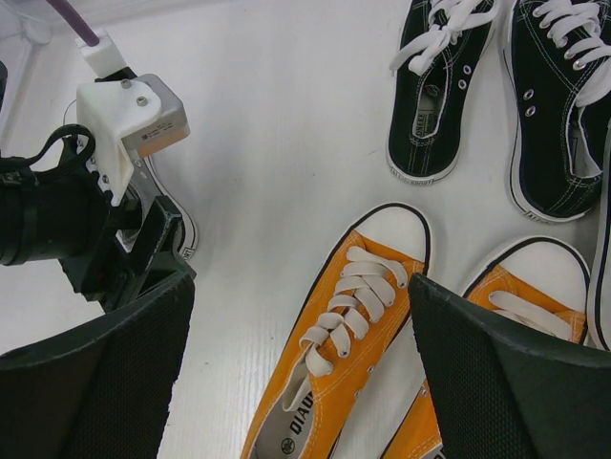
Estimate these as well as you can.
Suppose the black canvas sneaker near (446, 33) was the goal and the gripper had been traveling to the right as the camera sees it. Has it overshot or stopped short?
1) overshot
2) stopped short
2)

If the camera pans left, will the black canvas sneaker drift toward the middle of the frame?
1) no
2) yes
1)

